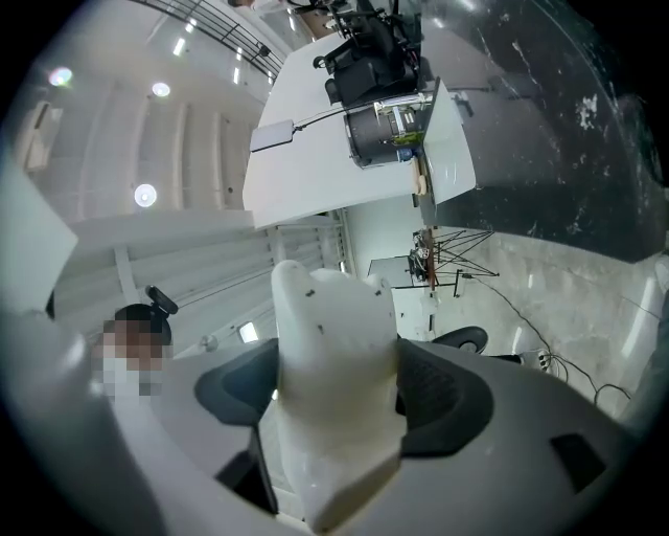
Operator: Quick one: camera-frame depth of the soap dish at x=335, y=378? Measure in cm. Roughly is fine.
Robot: Around 7 cm
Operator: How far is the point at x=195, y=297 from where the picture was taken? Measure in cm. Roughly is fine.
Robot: Around 139 cm
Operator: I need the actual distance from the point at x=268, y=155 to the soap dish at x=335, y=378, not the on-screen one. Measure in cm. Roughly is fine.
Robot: Around 333 cm
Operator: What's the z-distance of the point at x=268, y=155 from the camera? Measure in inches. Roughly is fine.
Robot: Around 94 in
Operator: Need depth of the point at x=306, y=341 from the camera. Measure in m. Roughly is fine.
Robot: Around 0.07 m
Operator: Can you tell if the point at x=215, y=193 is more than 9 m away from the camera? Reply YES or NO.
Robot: NO
